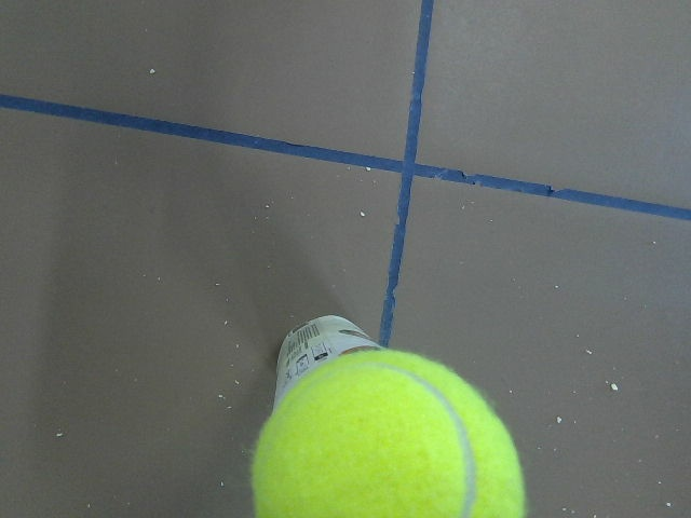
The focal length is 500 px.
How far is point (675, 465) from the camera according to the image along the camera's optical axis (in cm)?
44.1

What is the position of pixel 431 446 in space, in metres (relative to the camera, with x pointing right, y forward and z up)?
(0.022, 0.127, -0.047)

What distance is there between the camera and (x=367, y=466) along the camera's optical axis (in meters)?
0.12

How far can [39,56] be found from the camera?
0.39m

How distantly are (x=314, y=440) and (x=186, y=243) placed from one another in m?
0.30

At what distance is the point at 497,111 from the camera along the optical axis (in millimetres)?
426

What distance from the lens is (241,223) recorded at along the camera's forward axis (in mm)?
402

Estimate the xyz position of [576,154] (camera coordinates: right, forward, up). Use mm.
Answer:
(199, 433, 92)

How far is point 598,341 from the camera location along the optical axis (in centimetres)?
43.4

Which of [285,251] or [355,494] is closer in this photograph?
[355,494]

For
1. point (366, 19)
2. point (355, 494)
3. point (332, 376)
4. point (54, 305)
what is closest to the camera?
point (355, 494)

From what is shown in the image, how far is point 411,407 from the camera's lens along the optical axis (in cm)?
13.4

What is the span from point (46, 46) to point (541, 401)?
49.4 cm

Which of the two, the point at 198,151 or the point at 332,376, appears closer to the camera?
the point at 332,376

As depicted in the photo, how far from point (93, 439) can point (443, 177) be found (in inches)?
13.76

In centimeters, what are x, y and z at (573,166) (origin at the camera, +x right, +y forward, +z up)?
(19.7, 43.3, 8.2)

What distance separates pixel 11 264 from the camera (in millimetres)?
383

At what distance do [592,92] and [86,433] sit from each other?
19.82 inches

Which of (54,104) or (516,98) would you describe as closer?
(54,104)

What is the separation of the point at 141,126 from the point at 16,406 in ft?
0.78

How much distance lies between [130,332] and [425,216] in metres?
0.26

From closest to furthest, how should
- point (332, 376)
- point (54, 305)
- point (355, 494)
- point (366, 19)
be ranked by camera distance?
point (355, 494) < point (332, 376) < point (54, 305) < point (366, 19)

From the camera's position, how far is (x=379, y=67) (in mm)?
415
